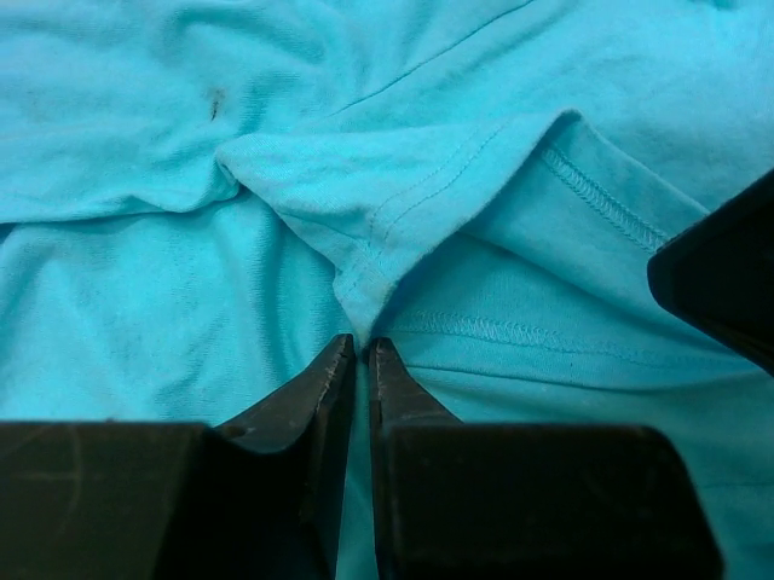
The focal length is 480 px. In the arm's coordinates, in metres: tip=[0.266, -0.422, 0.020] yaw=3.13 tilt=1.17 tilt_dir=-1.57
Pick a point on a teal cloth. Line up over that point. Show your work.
Teal cloth: pixel (243, 181)
Spot straight below the gripper: (360, 347)
Offset right in the picture: about -0.038 m
Offset up in the picture: about 0.051 m
Picture right, in the arm's axes = (cos(yaw), sin(yaw)) = (cos(3.13), sin(3.13)) = (-1.000, 0.012)
Picture up, in the arm's axes = (-sin(yaw), cos(yaw)) = (-0.012, -1.000)
Move = offset right * picture right + offset up * picture up = -0.038 * (-1.000, 0.012) + 0.051 * (-0.012, -1.000) = (0.037, -0.051) m
Target = tip + move = (0.266, -0.422) + (0.037, -0.051) = (0.303, -0.473) m
Distance to move = sqrt(0.037^2 + (-0.051)^2) = 0.063 m
Already lined up (within 0.02 m)? 0.063 >= 0.02, so no
